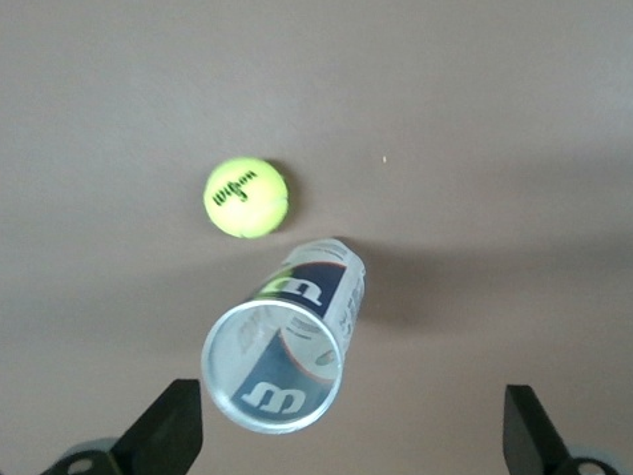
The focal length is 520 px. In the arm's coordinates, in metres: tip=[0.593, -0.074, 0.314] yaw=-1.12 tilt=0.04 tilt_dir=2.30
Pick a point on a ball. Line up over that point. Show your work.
Ball: at (244, 192)
Going straight down, the gripper lands at: (387, 251)
Offset right in the picture ~ -0.113 m
Offset up in the picture ~ 0.060 m
Picture right, in the arm's axes = (cos(yaw), sin(yaw)) = (cos(-1.12), sin(-1.12)) = (0.436, -0.900)
Picture up, in the arm's axes = (-sin(yaw), cos(yaw)) = (0.900, 0.436)
Move = offset right * picture right + offset up * picture up = -0.113 * (0.436, -0.900) + 0.060 * (0.900, 0.436) = (0.005, 0.128) m
Goal = tip + move = (0.593, -0.074) + (0.005, 0.128) = (0.598, 0.054) m
Length of the move = sqrt(0.005**2 + 0.128**2) = 0.128 m
Lined up already (within 0.02 m)? 0.128 >= 0.02, so no
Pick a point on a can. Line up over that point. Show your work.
Can: at (267, 365)
Going straight down, the gripper lands at: (387, 251)
Offset right in the picture ~ -0.075 m
Offset up in the picture ~ -0.052 m
Picture right, in the arm's axes = (cos(yaw), sin(yaw)) = (cos(-1.12), sin(-1.12)) = (0.436, -0.900)
Picture up, in the arm's axes = (-sin(yaw), cos(yaw)) = (0.900, 0.436)
Move = offset right * picture right + offset up * picture up = -0.075 * (0.436, -0.900) + (-0.052) * (0.900, 0.436) = (-0.080, 0.045) m
Goal = tip + move = (0.593, -0.074) + (-0.080, 0.045) = (0.513, -0.029) m
Length of the move = sqrt((-0.080)**2 + 0.045**2) = 0.092 m
Lined up already (within 0.02 m)? 0.092 >= 0.02, so no
